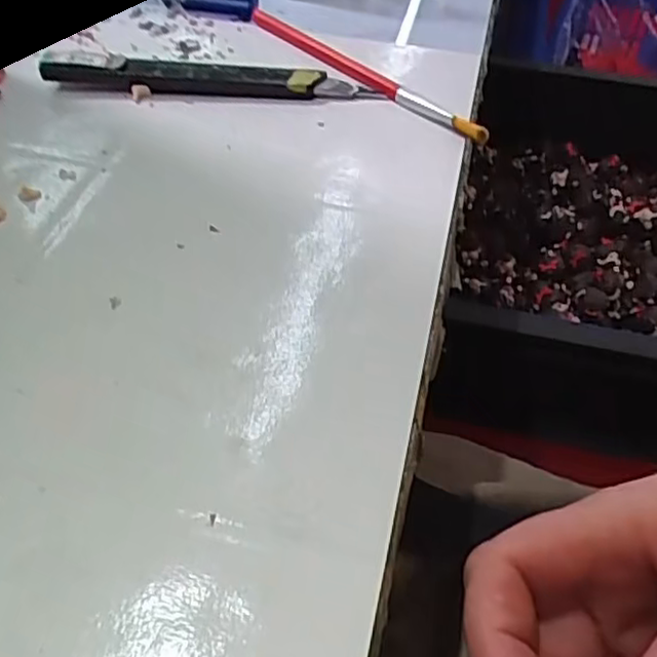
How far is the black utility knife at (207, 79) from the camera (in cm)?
30.0
